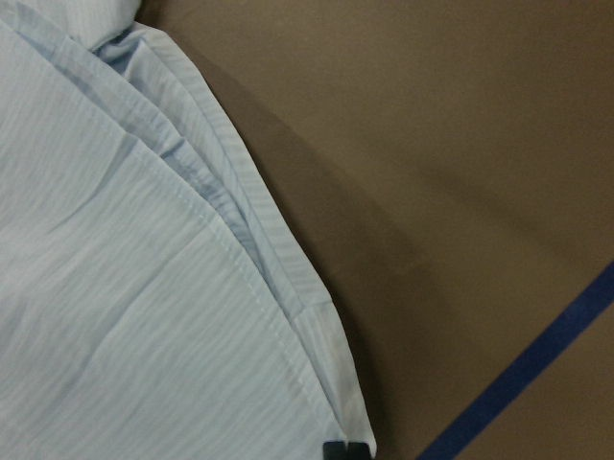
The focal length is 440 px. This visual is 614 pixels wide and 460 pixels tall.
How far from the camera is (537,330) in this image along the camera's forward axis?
168 mm

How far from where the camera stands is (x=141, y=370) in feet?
0.691

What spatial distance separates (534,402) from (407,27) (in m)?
0.155

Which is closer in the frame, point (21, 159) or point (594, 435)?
point (594, 435)

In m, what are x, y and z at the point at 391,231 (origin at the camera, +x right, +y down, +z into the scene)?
(0.034, 0.001, 0.182)

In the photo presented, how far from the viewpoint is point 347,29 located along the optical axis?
0.614ft

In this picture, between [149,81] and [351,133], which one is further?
[149,81]

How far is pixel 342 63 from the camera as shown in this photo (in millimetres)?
188

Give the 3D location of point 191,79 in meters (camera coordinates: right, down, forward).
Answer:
(-0.055, -0.070, 0.207)

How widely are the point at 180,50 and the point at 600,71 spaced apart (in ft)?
0.576

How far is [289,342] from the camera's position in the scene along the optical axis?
18.3 centimetres

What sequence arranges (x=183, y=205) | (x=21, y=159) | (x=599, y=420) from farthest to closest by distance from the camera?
(x=21, y=159) → (x=183, y=205) → (x=599, y=420)

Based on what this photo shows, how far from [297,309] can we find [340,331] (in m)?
0.019

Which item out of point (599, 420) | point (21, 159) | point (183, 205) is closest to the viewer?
point (599, 420)

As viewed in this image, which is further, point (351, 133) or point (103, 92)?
point (103, 92)

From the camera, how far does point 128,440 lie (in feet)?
0.694

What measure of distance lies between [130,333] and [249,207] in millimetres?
86

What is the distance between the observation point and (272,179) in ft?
0.646

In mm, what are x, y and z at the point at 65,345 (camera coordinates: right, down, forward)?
(-120, 58, 219)

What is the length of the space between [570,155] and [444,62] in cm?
5.9

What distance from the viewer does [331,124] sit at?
189 mm

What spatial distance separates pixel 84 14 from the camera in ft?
0.695

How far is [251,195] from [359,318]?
7.0 centimetres
